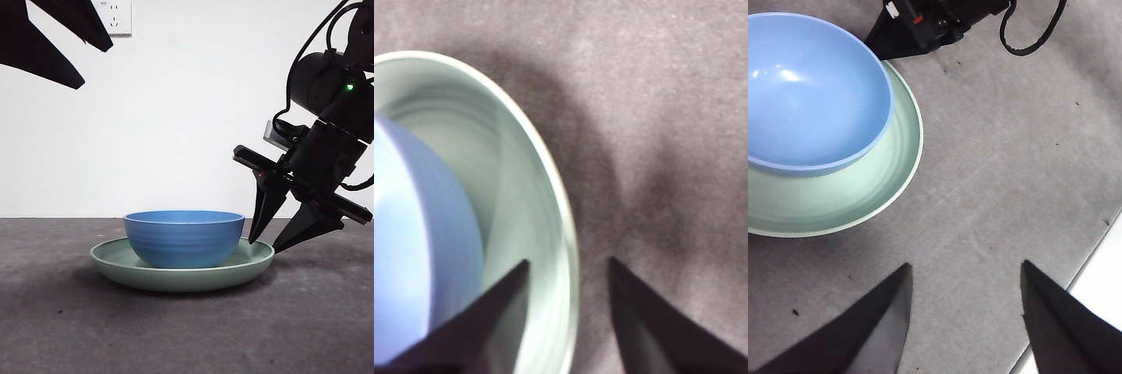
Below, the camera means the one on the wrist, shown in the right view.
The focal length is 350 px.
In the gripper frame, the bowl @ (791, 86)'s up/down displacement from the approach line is 46 mm up.
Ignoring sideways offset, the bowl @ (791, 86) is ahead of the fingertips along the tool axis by 196 mm.
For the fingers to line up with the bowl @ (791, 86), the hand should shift 145 mm to the left.
